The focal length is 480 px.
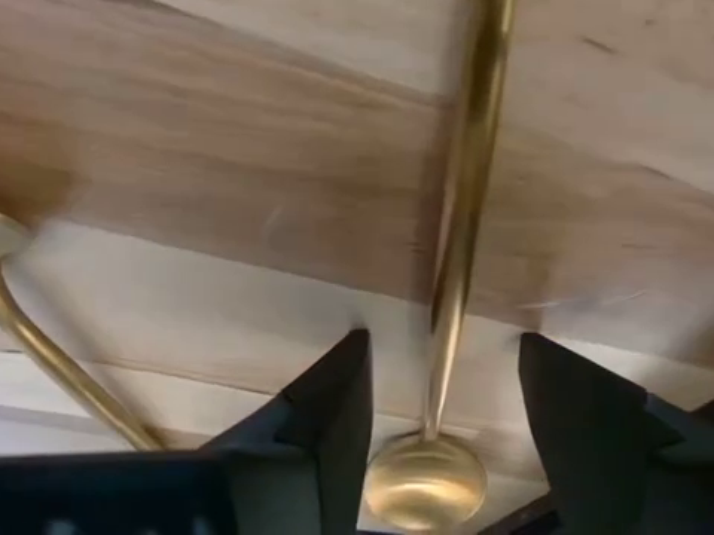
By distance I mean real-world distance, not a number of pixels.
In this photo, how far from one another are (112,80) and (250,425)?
0.049 metres

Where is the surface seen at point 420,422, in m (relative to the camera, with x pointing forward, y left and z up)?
(0.138, -0.018, -0.045)

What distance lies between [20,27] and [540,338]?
9.6cm

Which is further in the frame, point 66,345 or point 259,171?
point 66,345

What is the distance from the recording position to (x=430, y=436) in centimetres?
13.7

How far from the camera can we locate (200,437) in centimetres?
15.7

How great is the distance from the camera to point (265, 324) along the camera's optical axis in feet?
0.351

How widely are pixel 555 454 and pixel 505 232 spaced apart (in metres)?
0.042

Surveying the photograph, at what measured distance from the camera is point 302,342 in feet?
0.366

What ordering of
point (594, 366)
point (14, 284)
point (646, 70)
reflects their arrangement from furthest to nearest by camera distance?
point (14, 284), point (594, 366), point (646, 70)

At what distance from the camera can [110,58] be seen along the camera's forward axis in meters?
0.066

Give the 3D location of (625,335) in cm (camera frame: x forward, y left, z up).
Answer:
(10.0, -5.9, -1.5)

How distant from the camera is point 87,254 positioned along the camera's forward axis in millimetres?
95

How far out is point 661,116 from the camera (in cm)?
6.3

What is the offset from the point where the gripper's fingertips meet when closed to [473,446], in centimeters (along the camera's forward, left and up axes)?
(4.2, -1.4, -3.8)

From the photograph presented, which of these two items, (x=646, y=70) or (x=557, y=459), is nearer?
(x=646, y=70)

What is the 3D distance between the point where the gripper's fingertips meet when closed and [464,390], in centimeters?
2.0

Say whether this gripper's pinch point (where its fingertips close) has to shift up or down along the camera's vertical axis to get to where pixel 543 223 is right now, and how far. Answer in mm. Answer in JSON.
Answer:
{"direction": "up", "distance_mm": 26}

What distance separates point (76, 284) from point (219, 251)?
0.108 ft

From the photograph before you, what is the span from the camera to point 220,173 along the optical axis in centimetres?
7.7

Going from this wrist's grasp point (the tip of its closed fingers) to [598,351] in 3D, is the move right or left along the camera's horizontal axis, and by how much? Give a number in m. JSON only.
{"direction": "right", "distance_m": 0.033}

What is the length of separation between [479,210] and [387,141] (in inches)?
0.76

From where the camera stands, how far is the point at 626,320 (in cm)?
9.7

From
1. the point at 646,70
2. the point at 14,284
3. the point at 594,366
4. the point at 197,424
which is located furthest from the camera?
the point at 197,424

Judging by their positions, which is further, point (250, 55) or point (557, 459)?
point (557, 459)

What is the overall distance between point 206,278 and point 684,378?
0.377 feet

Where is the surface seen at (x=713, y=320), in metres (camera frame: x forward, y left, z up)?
(0.094, -0.076, -0.011)
